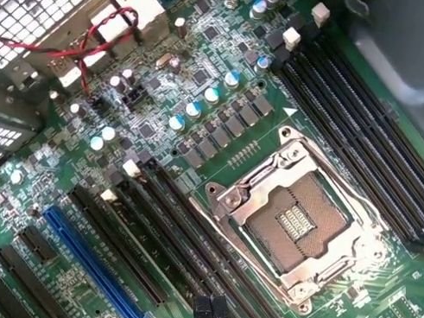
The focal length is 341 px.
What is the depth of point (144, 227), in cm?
20.8
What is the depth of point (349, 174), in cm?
20.6
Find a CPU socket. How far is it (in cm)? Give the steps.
Pixel: (297, 227)
Edges: (254, 169), (342, 273)
Size in pixels = sqrt((342 - 254)**2 + (273 - 169)**2) = 136 px
Actual size ~ 8.3 cm
Depth = focal length * actual size / size in pixels = 341 * 8.3 / 136 = 20.8 cm
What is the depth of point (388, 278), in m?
0.21
